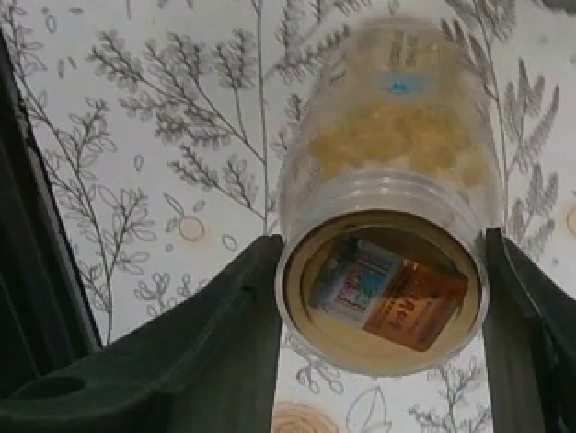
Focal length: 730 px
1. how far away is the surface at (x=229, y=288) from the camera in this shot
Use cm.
11.1 centimetres
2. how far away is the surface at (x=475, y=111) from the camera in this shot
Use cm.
16.5 centimetres
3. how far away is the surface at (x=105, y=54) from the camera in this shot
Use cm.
22.8 centimetres
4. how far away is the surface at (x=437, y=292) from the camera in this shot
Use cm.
13.0 centimetres
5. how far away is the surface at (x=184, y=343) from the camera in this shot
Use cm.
9.2 centimetres
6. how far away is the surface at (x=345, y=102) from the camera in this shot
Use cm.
15.9 centimetres
